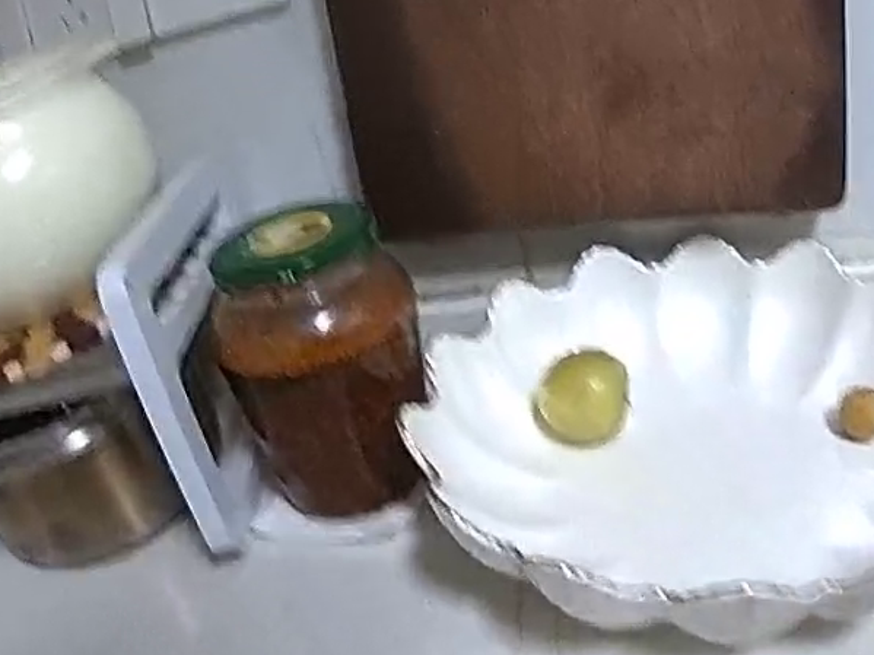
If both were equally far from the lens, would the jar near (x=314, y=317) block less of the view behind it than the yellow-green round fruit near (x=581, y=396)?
No
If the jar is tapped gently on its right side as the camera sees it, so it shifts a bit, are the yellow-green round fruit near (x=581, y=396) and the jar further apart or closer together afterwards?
Further apart
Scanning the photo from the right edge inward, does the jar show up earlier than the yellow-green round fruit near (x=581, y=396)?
No
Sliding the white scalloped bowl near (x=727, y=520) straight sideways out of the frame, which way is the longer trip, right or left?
Left
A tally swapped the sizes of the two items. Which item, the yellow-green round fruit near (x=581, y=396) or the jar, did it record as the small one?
The jar
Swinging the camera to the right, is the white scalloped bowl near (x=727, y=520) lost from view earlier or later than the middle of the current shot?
Later
